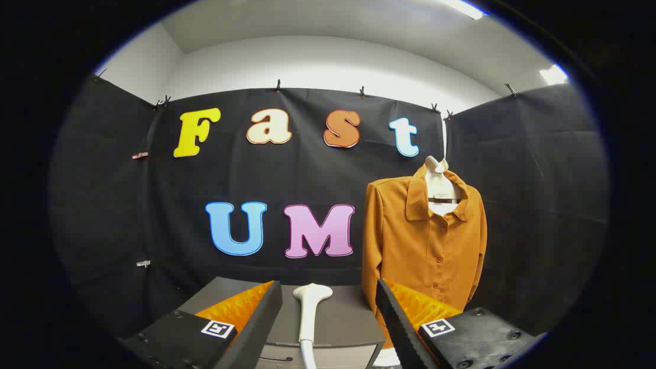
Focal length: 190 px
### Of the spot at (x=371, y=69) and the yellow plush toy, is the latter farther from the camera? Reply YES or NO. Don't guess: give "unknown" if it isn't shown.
unknown

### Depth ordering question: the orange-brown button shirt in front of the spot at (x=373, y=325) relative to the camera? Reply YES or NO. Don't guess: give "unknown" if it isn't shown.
NO

